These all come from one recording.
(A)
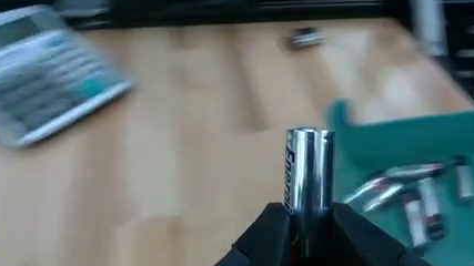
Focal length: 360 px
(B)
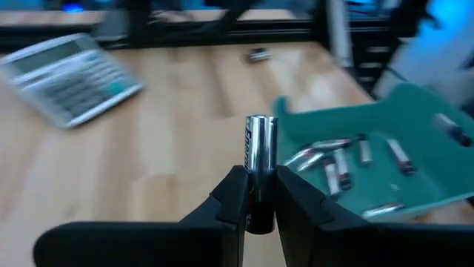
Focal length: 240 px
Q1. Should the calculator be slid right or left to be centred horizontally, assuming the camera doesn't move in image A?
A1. right

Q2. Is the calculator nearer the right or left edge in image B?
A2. left

